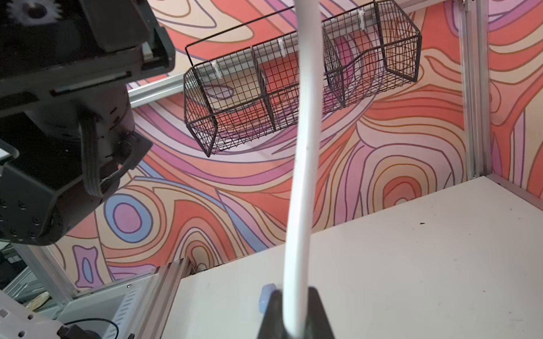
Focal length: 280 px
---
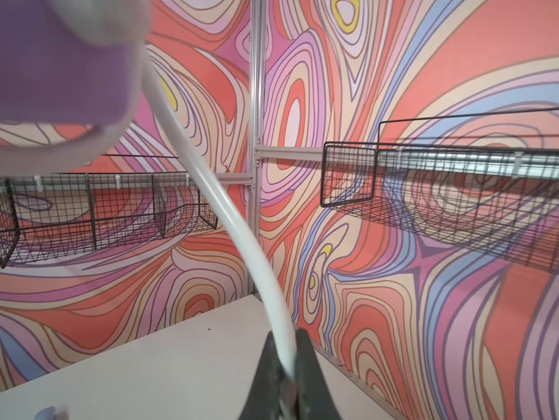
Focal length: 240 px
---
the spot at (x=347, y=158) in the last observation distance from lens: 0.509 metres.
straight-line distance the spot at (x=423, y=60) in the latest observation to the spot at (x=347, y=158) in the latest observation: 0.205 metres.
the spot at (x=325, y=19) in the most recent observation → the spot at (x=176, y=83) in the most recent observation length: 0.397 metres.
